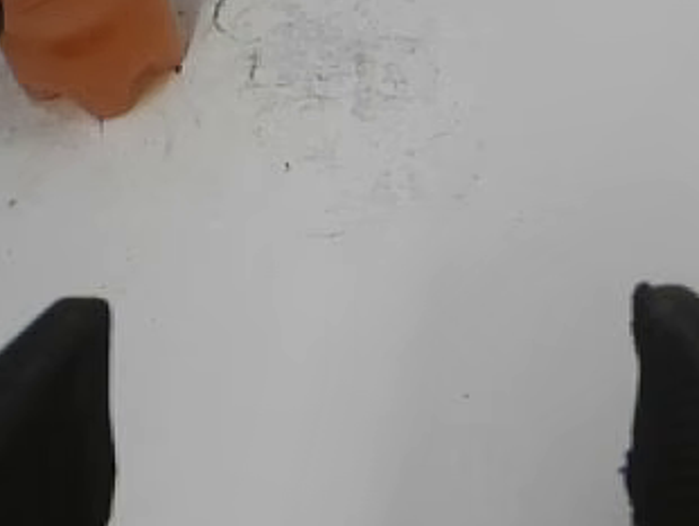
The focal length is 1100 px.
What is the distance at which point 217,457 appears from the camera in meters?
0.34

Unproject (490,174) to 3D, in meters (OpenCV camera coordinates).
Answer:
(0.049, -0.030, 0.379)

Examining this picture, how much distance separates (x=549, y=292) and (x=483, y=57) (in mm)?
99

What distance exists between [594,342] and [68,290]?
171 mm

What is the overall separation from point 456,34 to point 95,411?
0.32 meters

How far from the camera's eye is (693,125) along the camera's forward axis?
0.38 metres

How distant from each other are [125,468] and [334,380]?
67mm

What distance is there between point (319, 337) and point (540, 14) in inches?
6.06

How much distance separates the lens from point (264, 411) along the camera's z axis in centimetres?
34.5

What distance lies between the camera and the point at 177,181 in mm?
388

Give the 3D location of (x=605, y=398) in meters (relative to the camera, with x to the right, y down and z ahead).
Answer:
(0.077, 0.041, 0.338)

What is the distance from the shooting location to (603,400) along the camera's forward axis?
0.34 meters

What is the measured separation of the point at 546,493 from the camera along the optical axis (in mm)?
326

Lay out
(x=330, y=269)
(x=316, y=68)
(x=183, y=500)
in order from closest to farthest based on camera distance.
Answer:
(x=183, y=500), (x=330, y=269), (x=316, y=68)

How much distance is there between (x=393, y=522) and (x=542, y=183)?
124 millimetres

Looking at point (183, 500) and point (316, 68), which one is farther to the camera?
point (316, 68)

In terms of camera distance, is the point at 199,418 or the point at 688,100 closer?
the point at 199,418

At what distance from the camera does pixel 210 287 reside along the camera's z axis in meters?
0.37

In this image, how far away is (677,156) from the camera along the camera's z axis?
14.83 inches

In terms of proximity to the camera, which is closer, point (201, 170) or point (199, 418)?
point (199, 418)

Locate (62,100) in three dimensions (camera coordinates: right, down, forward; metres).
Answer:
(-0.106, -0.060, 0.409)

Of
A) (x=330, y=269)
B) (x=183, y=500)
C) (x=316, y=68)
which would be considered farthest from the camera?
(x=316, y=68)

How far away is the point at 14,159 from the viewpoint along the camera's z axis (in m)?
0.40
